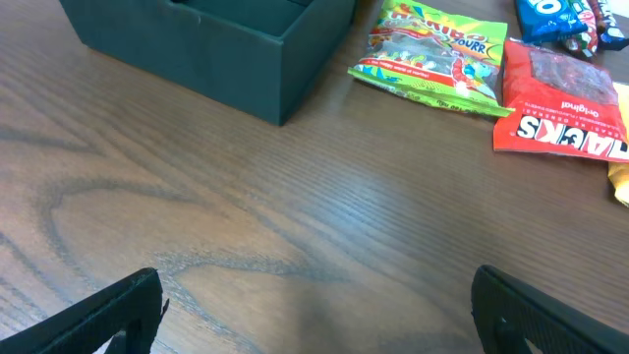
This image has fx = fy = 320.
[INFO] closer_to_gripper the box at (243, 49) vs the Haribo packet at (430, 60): the box
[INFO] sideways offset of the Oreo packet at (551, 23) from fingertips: right: 264 millimeters
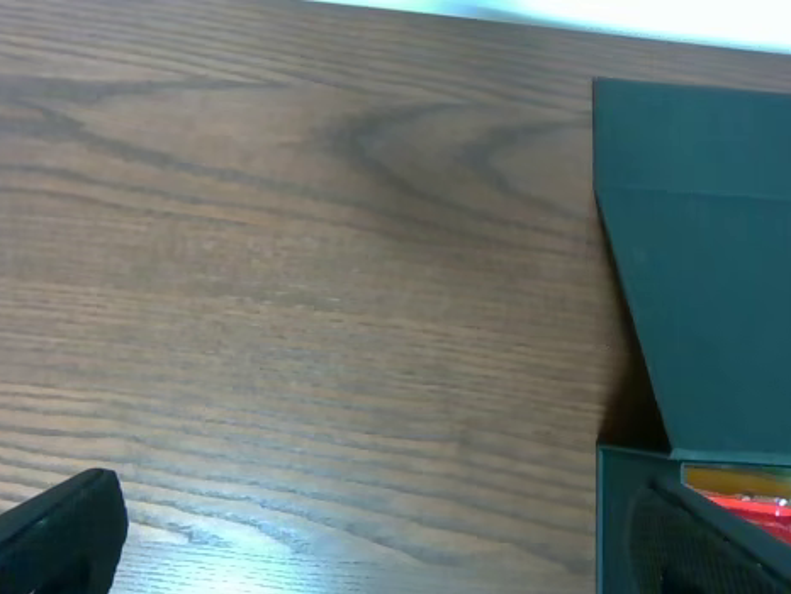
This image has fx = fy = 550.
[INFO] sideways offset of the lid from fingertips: right: 242 millimeters
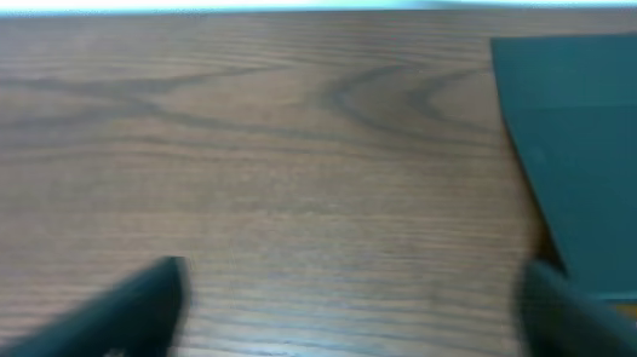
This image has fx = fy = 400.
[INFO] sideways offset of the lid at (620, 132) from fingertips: right: 246 millimeters
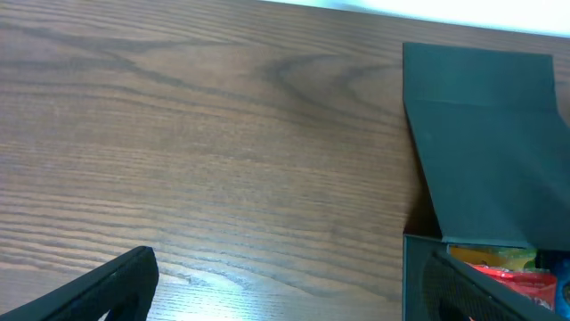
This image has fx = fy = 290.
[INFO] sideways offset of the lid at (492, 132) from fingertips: right: 241 millimeters
